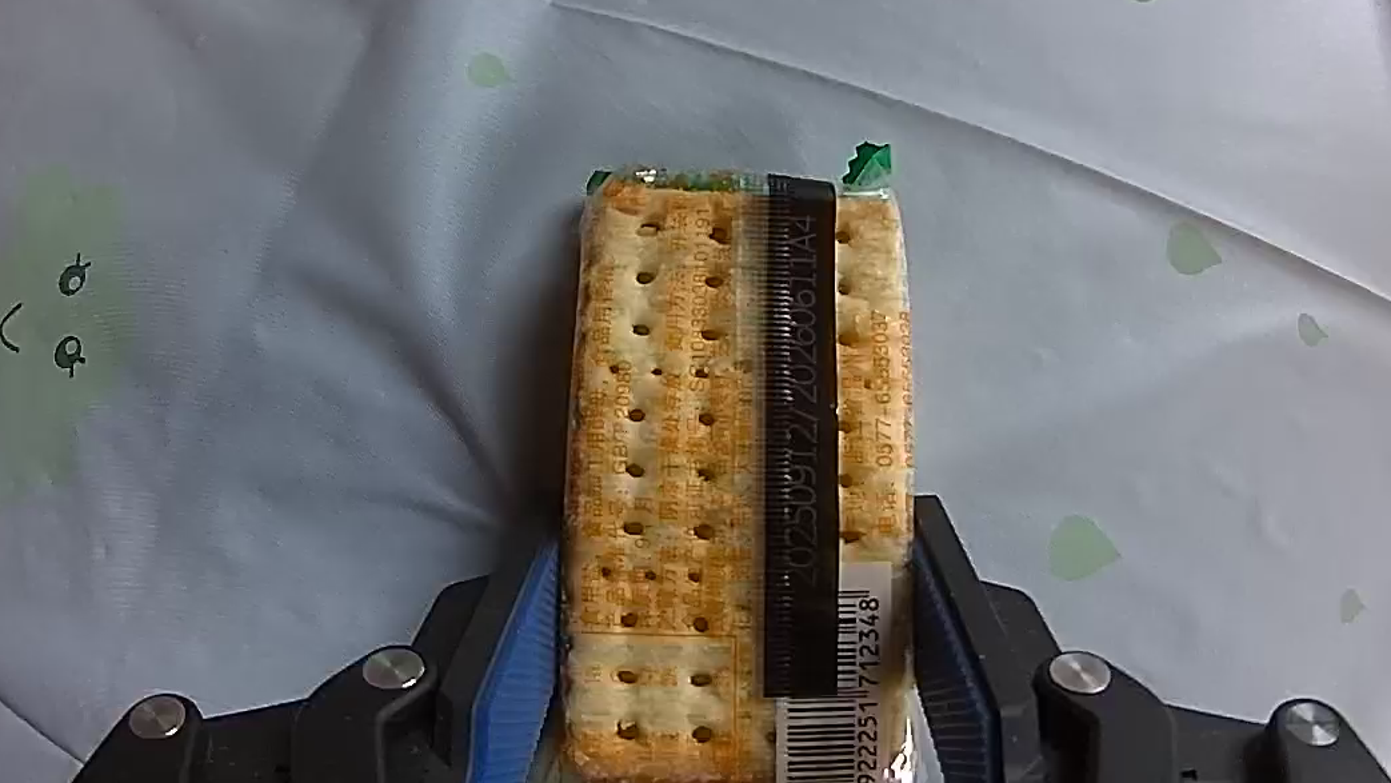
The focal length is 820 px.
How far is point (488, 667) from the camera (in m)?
0.08
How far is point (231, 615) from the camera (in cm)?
10.7
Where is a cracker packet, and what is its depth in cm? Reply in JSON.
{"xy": [740, 438], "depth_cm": 10.7}
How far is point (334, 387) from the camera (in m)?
0.12
